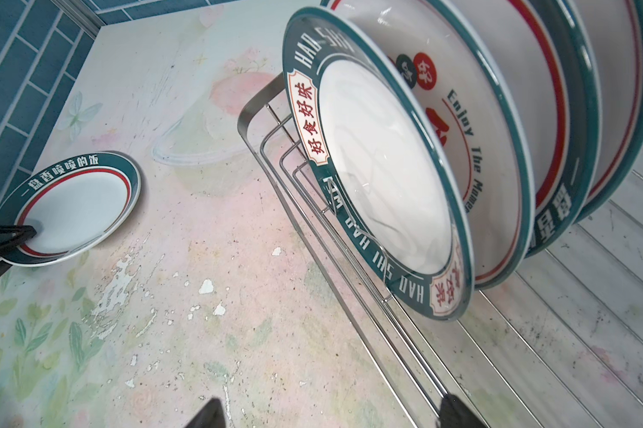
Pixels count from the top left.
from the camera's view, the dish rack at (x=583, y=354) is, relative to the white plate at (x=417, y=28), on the right.
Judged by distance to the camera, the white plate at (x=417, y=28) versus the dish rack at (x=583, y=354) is closer.
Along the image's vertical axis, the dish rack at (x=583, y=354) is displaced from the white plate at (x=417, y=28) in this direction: down.
